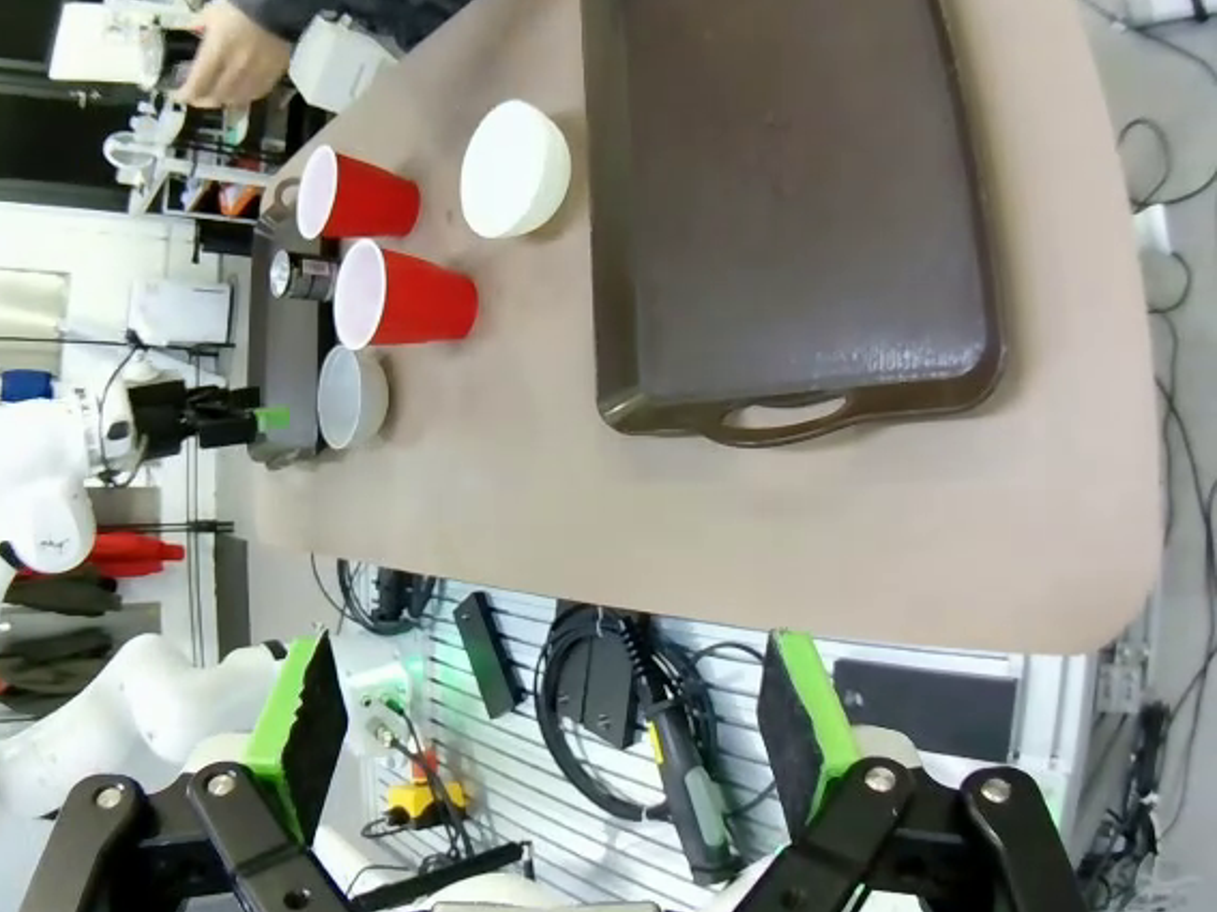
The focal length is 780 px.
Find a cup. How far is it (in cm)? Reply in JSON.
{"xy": [393, 297], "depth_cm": 63.9}
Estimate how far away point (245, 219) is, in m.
3.31
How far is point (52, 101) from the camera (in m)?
3.24
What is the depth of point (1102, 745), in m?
0.62
